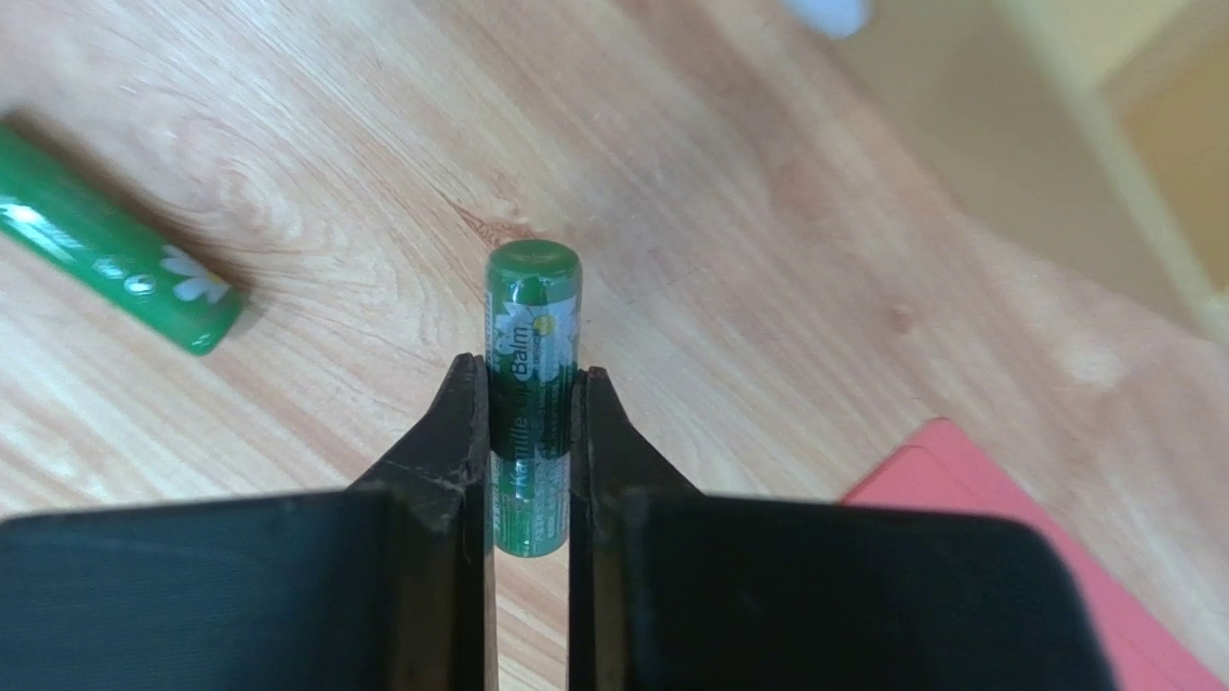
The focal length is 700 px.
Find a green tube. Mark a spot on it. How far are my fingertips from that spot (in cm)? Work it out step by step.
Where the fingertips would meet: at (539, 379), depth ≈ 14.9 cm
Green tube: at (532, 318), depth ≈ 11.4 cm
Ahead = object depth - fingertip depth = 11.4 - 14.9 = -3.5 cm
Right of the fingertips ≈ -0.1 cm
Down from the fingertips ≈ -1.4 cm
Distance = sqrt(ahead^2 + right^2 + down^2) = sqrt((-3.5)^2 + (-0.1)^2 + (-1.4)^2) = 3.8 cm
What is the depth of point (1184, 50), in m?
0.17
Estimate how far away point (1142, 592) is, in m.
0.24
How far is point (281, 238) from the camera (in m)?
0.17
